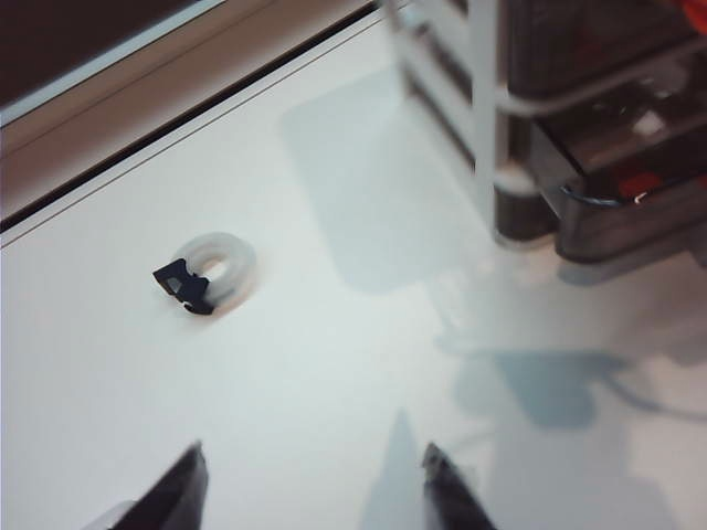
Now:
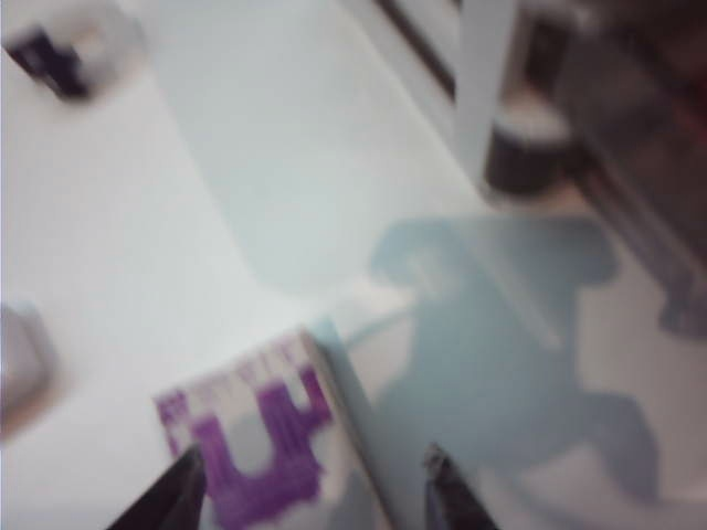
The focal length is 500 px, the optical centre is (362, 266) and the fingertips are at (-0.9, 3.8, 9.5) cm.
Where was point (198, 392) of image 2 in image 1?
out of view
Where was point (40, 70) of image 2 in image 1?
[178, 291]
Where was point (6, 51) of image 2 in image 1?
[154, 277]
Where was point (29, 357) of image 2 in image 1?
out of view
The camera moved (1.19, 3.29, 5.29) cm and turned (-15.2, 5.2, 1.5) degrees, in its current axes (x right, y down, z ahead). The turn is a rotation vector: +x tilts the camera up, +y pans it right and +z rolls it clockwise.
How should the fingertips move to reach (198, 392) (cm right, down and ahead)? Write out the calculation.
Same point in image 1: out of view, so can't triangulate
Depth by eye: about 15.5 cm
Right of the camera = (x - centre x) * depth / focal length = (198 - 362) * 15.5 / 500 = -5.1 cm
Down from the camera = (y - centre y) * depth / focal length = (392 - 266) * 15.5 / 500 = 3.9 cm
From the fingertips = (right, down, depth) - fingertips = (-5.1, 3.9, 15.5) - (-0.9, 3.8, 9.5) = (-4.2, 0.1, 6.0) cm
If I closed now, would that point be between the fingertips? no
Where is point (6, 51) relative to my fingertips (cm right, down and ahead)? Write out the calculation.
Same point in image 1: (154, 277)
Lens distortion: small
With the camera's turn undone = (154, 277) rotated by (15.2, -5.2, -1.5) degrees = (90, 146)
Parallax in y = 146 - 51 = 95 px
Pixels from centre = 146 - 266 = -120 px
Depth = (focal length * move down - pixels from centre * move ahead) / parallax = (500 * 3.29 - (-120) * 5.29) / 95 = (1645 - (-634.8)) / 95 = 2279.8 / 95 = 24.0 cm
Right of the camera = (x - centre x) * depth / focal length = (6 - 362) * 24.0 / 500 = -17.1 cm
Down from the camera = (y - centre y) * depth / focal length = (51 - 266) * 24.0 / 500 = -10.3 cm
From the fingertips = (right, down, depth) - fingertips = (-17.1, -10.3, 24.0) - (-0.9, 3.8, 9.5) = (-16.2, -14.1, 14.5) cm
If I closed now, would that point be between the fingertips? no
